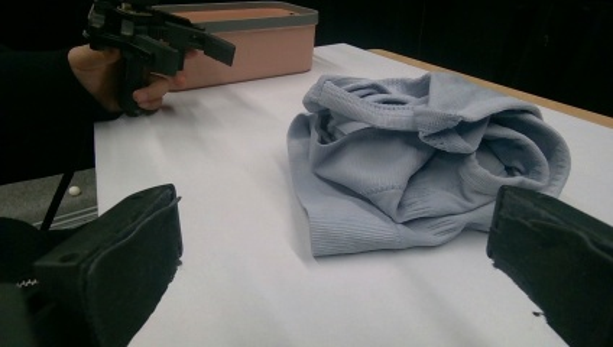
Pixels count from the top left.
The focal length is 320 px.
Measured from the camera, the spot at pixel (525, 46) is 48.0 in away.
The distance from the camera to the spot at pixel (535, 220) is 2.8 in.
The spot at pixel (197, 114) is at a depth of 15.0 in.
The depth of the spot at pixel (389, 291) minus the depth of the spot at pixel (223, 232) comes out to -1.6 in.
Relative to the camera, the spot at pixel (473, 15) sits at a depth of 48.6 in.
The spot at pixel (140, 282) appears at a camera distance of 2.6 in.
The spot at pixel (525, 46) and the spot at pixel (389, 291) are 56.3 in apart.
